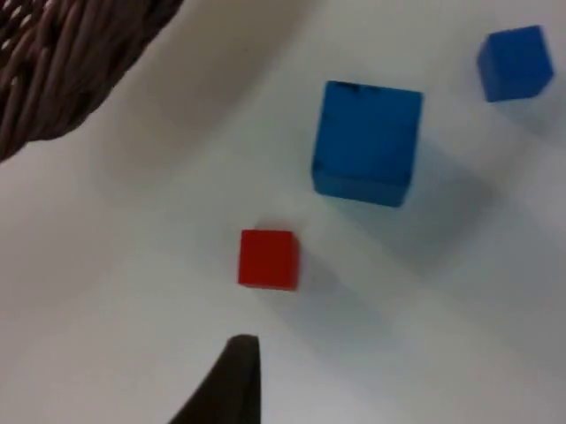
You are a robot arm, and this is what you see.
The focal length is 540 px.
Depth estimate for the spot at x=243, y=267, please. Give it in cm. Format: JSON
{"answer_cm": 28.4}
camera to the big blue cube at x=367, y=141 distance pls
Give it in cm. Format: JSON
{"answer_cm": 27.1}
Check whether the distance from the camera to the small blue cube at x=516, y=63 exceeds 40 centimetres. Format: JSON
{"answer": false}
How far away does the small red cube at x=268, y=258 sit from the point where this was shot? Give it in cm. Format: JSON
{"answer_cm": 28.4}
Find the depth of the spot at x=505, y=189. Give it in cm. Format: JSON
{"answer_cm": 30.7}
What is the direct line distance between the small blue cube at x=516, y=63 and the big blue cube at x=367, y=141? Give it in cm. Format: JSON
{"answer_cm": 9.7}
